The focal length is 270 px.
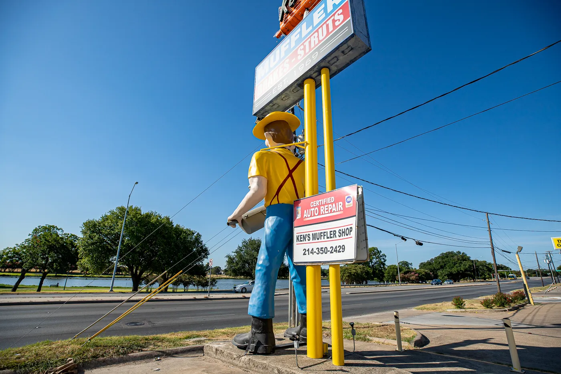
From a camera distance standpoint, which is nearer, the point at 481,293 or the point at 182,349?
the point at 182,349

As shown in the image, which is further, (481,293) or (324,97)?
(481,293)

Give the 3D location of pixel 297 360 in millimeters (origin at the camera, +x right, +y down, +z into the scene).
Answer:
(164, 1712, 2697)

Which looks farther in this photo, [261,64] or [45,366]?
[261,64]

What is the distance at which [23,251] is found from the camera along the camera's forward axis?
29.0m

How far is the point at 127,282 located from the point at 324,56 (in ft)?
261

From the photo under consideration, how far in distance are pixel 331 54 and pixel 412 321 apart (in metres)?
9.36

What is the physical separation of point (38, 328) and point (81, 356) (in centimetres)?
532

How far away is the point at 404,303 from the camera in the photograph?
57.0ft

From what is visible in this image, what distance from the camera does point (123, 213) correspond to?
30.4m

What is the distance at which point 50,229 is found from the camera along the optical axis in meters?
31.6

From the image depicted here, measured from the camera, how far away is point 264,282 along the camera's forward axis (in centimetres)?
339

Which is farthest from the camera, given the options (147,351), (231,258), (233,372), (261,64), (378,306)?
(231,258)

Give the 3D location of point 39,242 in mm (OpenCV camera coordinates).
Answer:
(-26080, 5974, 29594)

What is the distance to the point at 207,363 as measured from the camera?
3500 mm

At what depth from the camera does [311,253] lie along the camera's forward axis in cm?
293

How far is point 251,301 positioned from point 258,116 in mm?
2939

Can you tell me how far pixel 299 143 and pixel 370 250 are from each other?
2954 inches

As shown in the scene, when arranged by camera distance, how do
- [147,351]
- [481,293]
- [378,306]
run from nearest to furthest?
[147,351], [378,306], [481,293]

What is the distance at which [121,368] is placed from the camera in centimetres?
333

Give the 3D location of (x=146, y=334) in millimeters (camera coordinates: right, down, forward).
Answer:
(-2913, 3224, 5973)

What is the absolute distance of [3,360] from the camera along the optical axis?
10.3 ft

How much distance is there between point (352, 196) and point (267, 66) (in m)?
3.02
